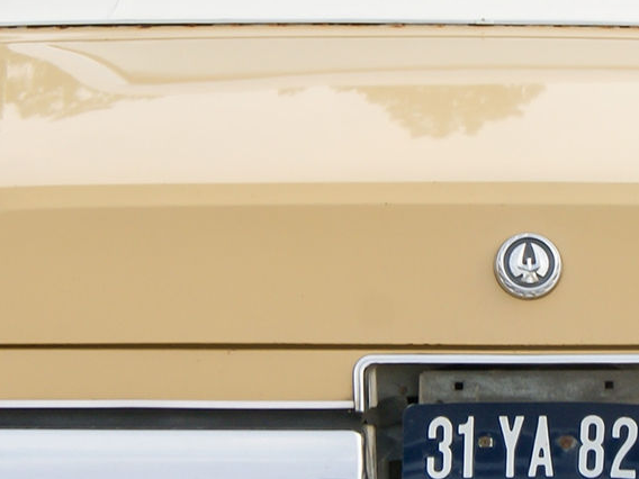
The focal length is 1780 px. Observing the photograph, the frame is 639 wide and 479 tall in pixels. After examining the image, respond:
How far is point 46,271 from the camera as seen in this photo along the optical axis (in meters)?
2.41

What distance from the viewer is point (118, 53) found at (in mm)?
3033

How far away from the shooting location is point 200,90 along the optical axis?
2.77 metres

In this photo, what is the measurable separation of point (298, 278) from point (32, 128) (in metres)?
0.50

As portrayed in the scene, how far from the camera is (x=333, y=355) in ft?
7.85

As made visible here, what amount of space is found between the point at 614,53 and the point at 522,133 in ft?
1.66

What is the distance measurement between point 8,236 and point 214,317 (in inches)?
11.5

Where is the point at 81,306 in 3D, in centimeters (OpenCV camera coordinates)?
(-31, 9, 241)

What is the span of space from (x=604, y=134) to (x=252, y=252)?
54 centimetres

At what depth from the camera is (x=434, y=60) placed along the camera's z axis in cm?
288

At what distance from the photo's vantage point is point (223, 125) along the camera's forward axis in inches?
103

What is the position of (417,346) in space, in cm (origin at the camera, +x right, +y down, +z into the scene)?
(13, 14, 238)

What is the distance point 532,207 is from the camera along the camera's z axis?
2362 millimetres

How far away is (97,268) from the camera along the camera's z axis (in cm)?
241

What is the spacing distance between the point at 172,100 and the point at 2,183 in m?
0.36

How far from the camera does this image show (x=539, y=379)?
242 cm

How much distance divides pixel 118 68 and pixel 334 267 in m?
0.72

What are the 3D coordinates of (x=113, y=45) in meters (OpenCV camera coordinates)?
(-0.35, -0.33, 3.09)
